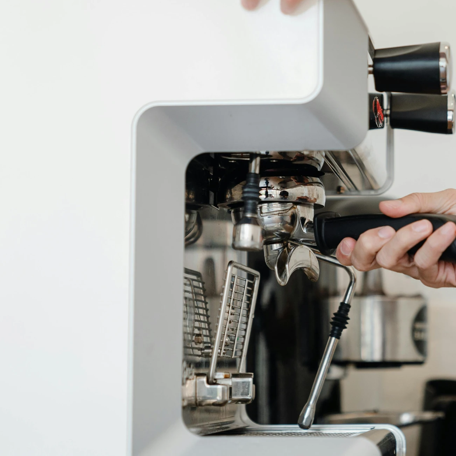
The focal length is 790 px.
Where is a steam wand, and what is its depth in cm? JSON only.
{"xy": [330, 344], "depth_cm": 65.0}
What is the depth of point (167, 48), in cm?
48.3
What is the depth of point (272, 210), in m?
0.59
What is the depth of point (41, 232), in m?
0.49
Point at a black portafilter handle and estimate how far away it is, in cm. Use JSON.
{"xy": [364, 223], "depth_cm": 59.1}
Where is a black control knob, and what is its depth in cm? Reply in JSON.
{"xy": [413, 112], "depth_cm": 61.6}
